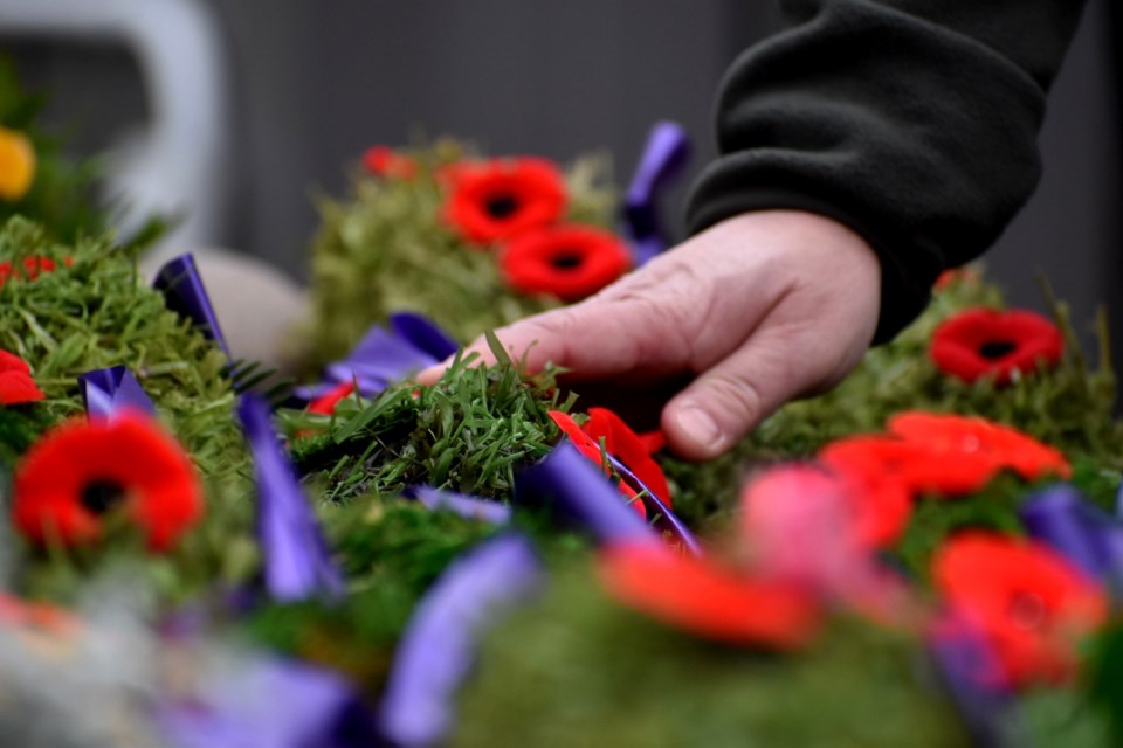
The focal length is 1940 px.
Seen from the camera, the purple ribbon streamer seen at (284, 516) lies at a depth of 64 centimetres.
